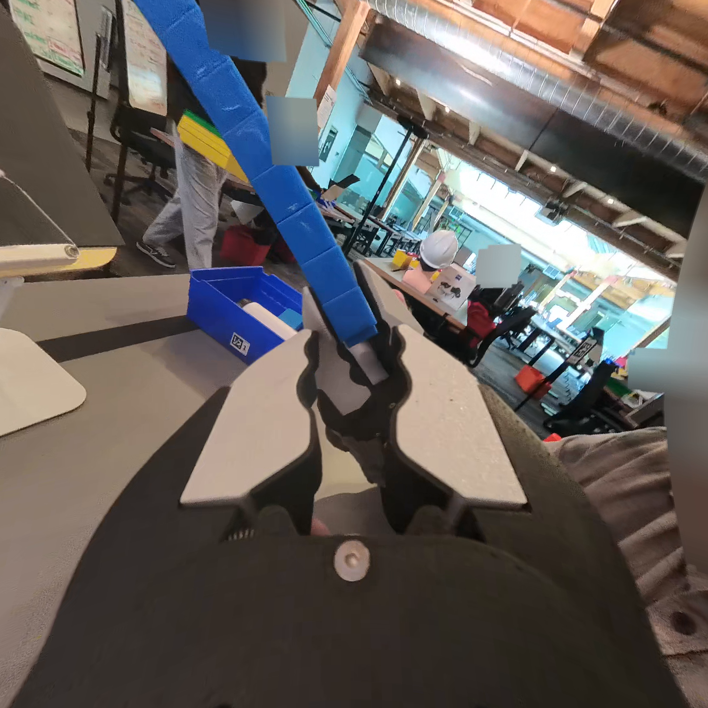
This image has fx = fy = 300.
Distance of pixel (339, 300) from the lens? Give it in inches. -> 5.3
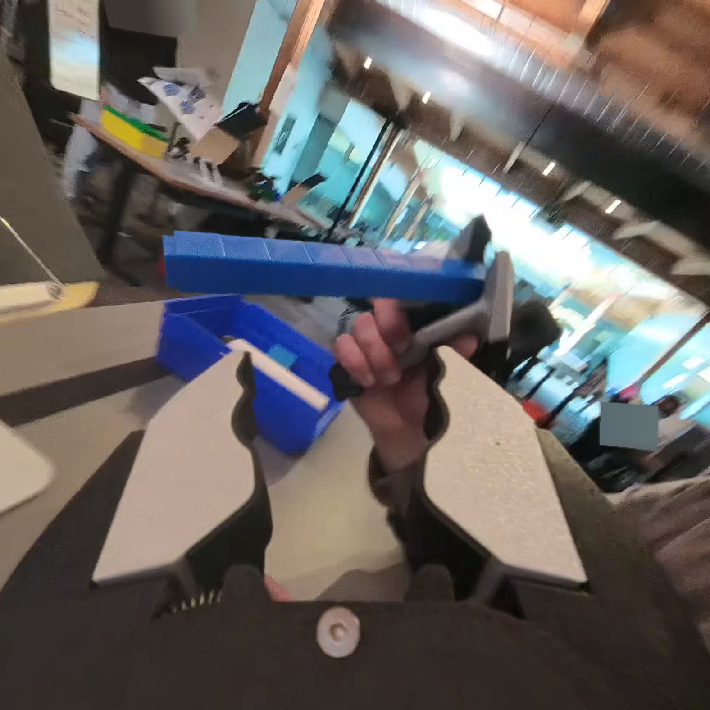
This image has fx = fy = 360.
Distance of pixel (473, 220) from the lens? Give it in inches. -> 8.5
